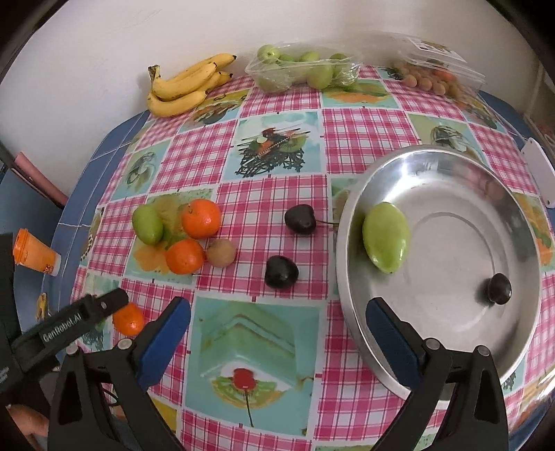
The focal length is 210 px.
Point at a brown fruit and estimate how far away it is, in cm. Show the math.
Location: (220, 252)
Opposite edges: (210, 244), (232, 261)
Apparent span = sqrt((232 - 210)**2 + (261 - 244)**2) = 28 px
Real span ~ 2.4 cm
Depth = focal length * real span / apparent span = 210 * 2.4 / 28 = 18.0 cm
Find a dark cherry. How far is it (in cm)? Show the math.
Location: (282, 271)
Opposite edges: (265, 270), (298, 275)
Apparent span = sqrt((298 - 265)**2 + (275 - 270)**2) = 33 px
Real span ~ 2.5 cm
Depth = focal length * real span / apparent span = 210 * 2.5 / 33 = 15.9 cm
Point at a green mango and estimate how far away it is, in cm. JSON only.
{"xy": [386, 232], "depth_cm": 13.8}
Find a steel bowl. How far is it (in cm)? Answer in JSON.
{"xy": [436, 284], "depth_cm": 14.1}
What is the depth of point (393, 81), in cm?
26.6
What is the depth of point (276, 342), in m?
0.155
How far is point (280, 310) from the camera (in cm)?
16.6
